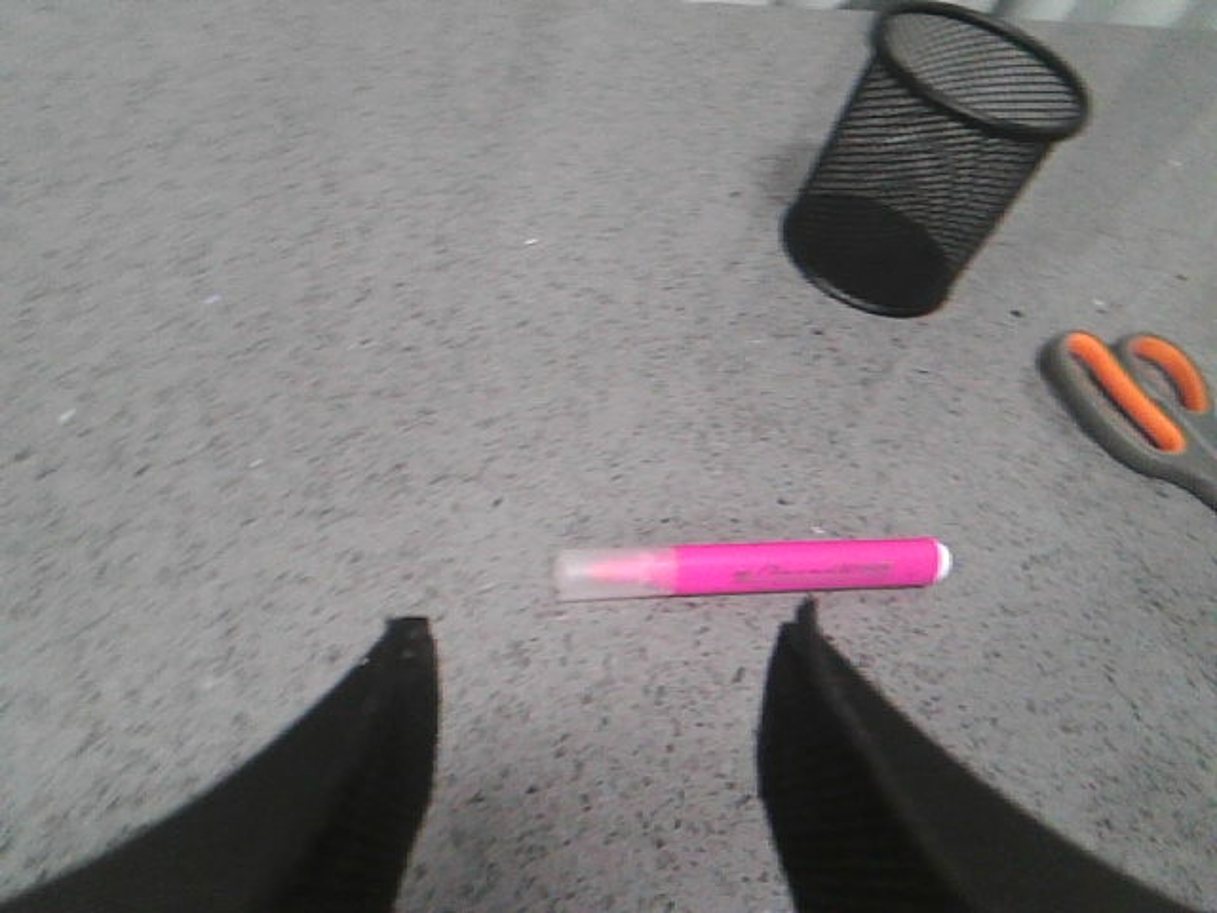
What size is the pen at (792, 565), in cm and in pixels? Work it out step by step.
Physical span ≈ 13.0 cm
Edges: (554, 575), (949, 559)
Span in pixels = √((949 − 554)² + (575 − 559)²) = 395 px
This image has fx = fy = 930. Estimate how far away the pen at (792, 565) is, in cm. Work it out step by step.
Depth = focal length × physical span / span in pixels = 930 × 13.0 / 395 = 30.6 cm
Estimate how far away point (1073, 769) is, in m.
0.28
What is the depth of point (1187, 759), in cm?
29.4
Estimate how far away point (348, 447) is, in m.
0.29
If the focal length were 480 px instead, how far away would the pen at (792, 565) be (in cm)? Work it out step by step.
Depth = focal length × physical span / span in pixels = 480 × 13.0 / 395 = 15.8 cm
